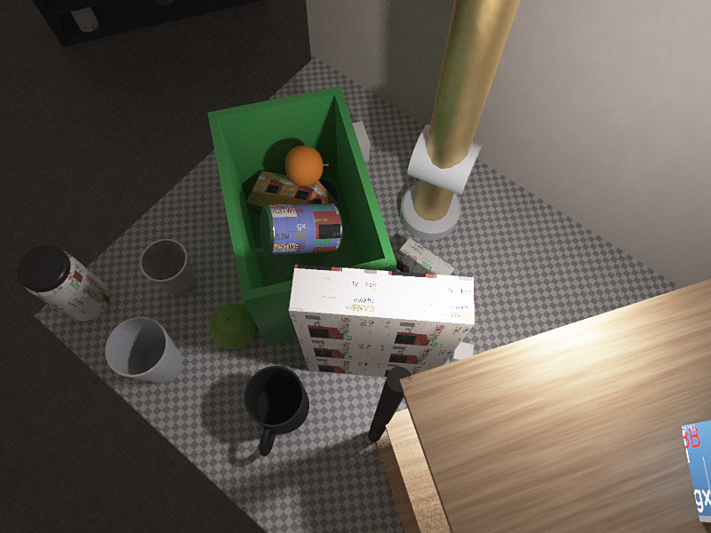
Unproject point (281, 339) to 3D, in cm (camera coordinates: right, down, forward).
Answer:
(-12.0, 11.8, 85.2)

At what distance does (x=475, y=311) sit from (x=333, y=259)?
25.7cm

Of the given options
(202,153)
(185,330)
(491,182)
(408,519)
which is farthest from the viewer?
(202,153)

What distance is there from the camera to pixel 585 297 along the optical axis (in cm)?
89.9

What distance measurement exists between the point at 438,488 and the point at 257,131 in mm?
618

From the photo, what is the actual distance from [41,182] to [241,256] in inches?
59.73

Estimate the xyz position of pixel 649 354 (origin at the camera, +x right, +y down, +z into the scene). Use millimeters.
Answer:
(224, 67, 403)

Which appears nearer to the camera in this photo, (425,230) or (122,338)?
(122,338)

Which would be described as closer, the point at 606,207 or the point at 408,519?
the point at 408,519

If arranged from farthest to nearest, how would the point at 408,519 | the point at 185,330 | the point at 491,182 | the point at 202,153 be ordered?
the point at 202,153 > the point at 491,182 > the point at 185,330 > the point at 408,519

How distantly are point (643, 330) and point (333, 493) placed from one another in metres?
0.529

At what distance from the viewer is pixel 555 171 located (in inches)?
35.19

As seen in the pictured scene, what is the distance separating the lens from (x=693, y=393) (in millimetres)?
391

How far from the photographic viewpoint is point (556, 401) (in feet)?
1.273

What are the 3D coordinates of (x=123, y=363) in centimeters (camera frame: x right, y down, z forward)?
(-33.9, 14.3, 77.5)

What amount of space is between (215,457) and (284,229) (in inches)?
14.15

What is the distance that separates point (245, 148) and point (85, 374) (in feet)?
3.585

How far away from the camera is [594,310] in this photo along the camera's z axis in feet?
2.921

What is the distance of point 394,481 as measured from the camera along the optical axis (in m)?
0.775

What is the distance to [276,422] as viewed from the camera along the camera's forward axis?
31.93 inches

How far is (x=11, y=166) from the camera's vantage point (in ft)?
6.107

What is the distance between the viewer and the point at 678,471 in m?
0.370
